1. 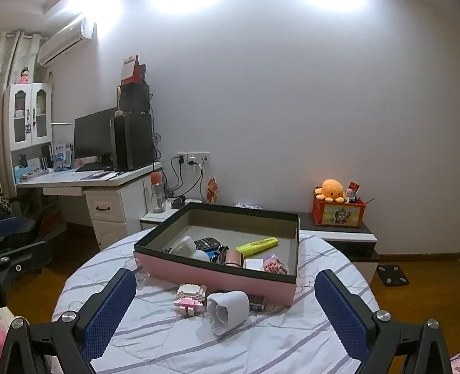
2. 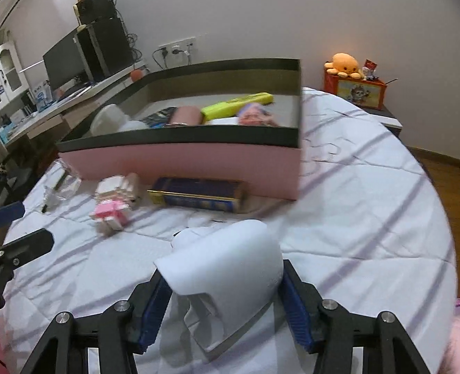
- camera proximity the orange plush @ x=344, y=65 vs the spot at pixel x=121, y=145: the spot at pixel x=121, y=145
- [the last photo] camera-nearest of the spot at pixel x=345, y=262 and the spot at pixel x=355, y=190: the spot at pixel x=345, y=262
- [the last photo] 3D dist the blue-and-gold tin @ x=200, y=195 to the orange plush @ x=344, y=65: 108.2 centimeters
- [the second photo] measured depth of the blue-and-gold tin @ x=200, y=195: 15.5 centimeters
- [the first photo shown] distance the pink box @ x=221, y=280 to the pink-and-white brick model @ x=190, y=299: 5.5 centimeters
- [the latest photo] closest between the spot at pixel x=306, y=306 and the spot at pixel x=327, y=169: the spot at pixel x=306, y=306
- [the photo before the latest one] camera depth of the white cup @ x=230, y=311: 22.7 centimeters
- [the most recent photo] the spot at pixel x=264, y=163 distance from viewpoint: 14.0 centimeters
